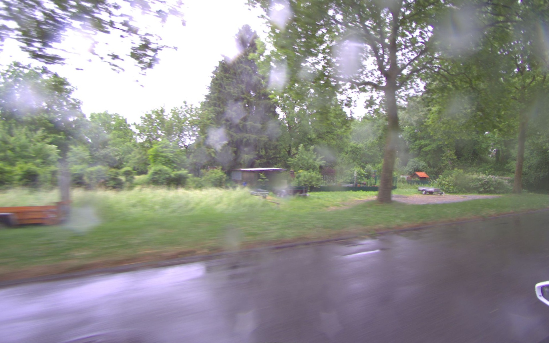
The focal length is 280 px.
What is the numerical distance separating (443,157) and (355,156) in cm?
2031

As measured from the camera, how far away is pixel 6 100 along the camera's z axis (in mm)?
37453

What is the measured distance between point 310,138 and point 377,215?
35665 mm

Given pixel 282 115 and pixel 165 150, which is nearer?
pixel 165 150

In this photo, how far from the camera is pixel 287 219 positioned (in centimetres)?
675

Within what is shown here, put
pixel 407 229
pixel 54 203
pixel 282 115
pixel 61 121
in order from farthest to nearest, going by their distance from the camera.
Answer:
pixel 61 121, pixel 282 115, pixel 54 203, pixel 407 229

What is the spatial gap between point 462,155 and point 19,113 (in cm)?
7818

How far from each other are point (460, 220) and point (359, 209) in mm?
3613

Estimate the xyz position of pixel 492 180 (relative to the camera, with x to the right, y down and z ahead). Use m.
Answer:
(27.07, 0.79, 35.32)

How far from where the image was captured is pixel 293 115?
130ft

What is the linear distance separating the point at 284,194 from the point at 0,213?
1740 cm

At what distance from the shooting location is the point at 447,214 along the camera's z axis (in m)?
9.23

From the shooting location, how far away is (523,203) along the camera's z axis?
504 inches

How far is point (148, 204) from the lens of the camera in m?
15.4

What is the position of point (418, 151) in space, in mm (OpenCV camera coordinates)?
(33867, -5165, 67094)

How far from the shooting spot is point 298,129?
43.8 meters

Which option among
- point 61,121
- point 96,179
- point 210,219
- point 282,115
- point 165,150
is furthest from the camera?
point 61,121

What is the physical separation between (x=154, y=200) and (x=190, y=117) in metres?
21.0

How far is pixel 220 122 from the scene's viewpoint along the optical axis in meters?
37.1

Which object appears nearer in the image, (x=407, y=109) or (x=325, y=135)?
(x=407, y=109)

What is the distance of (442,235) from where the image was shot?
9.00 metres

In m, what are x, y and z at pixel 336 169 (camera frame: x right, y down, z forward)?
(9.73, -0.70, 45.40)

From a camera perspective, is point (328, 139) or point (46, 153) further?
point (328, 139)
